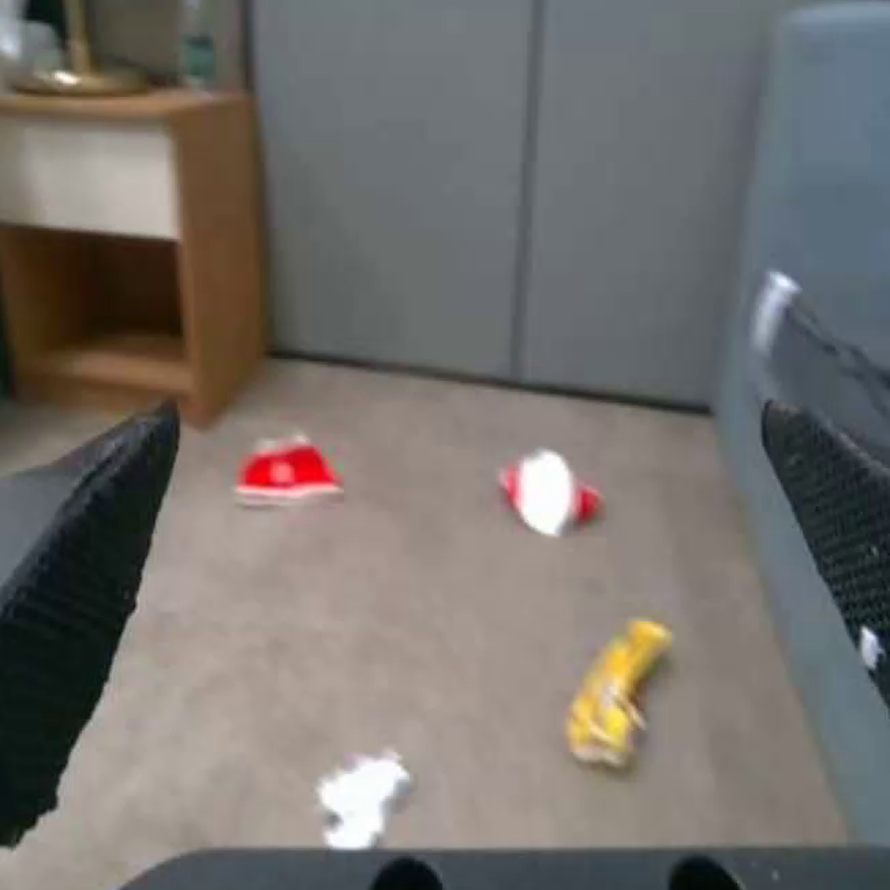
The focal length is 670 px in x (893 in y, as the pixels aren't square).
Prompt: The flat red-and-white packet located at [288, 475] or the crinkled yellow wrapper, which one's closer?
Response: The crinkled yellow wrapper, I think.

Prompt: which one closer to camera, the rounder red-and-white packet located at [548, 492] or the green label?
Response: The nearer one is the rounder red-and-white packet.

